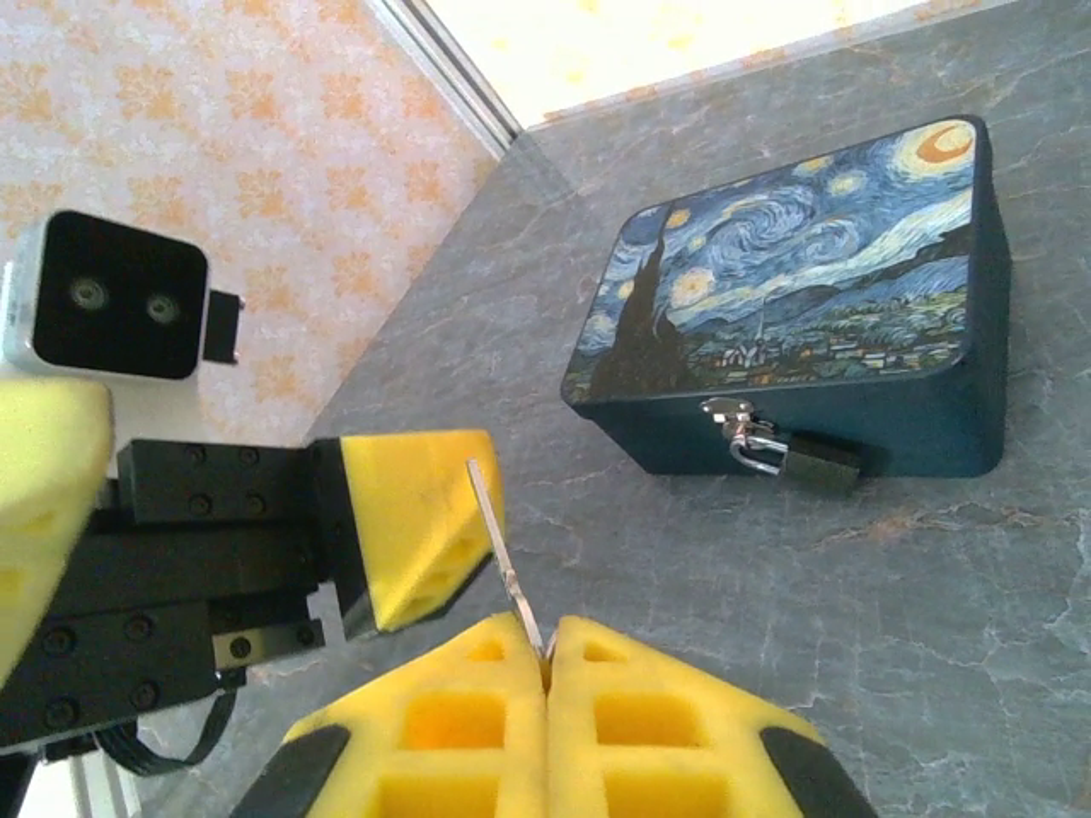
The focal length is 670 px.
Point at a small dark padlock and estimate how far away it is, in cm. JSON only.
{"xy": [824, 467], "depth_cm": 26.6}
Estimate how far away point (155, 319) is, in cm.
18.2
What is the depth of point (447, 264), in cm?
67.7
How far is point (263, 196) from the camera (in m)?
0.67
